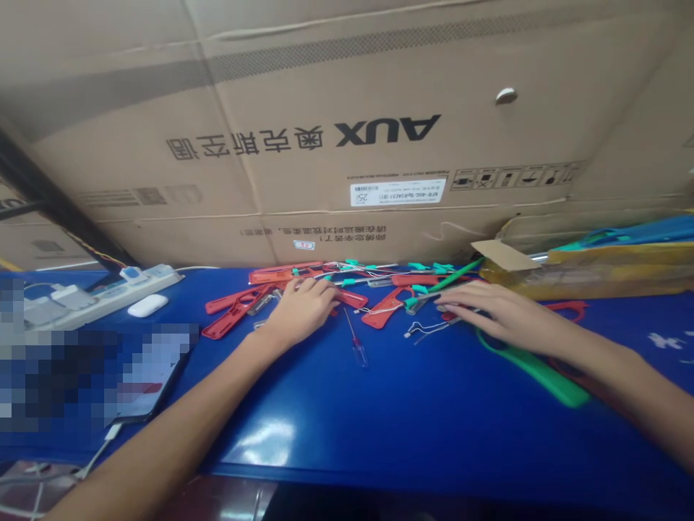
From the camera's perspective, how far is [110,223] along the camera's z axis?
0.440 m

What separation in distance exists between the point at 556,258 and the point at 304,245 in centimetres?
39.1

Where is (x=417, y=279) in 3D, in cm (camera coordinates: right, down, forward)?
(13.2, 4.7, 45.5)

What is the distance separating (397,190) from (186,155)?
334 millimetres

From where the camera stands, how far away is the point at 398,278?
45.5 cm

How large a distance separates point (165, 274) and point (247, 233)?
21.6cm

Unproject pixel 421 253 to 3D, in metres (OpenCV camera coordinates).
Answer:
(0.152, -0.020, 0.494)

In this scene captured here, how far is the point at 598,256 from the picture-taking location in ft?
1.156

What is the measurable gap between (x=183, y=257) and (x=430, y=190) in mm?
559

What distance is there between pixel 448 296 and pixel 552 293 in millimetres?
204

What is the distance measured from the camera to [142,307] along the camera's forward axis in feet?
1.278

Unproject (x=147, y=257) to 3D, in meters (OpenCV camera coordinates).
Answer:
(-0.489, -0.010, 0.521)

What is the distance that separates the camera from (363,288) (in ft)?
1.467

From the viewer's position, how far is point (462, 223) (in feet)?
1.426

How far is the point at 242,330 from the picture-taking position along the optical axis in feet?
1.209

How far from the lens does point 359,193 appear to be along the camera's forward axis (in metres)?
0.384

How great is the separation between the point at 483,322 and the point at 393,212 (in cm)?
25.4

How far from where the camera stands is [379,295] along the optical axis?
427mm
